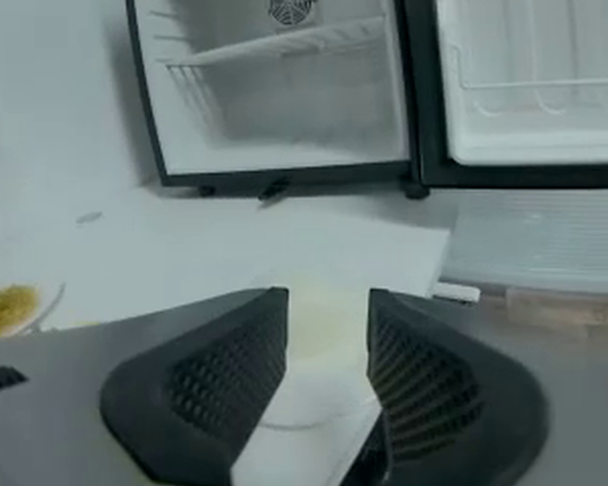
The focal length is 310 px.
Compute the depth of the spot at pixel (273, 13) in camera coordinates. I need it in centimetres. 46.3 centimetres
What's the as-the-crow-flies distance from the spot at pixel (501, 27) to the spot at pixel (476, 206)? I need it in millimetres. 917 millimetres
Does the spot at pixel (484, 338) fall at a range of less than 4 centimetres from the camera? no
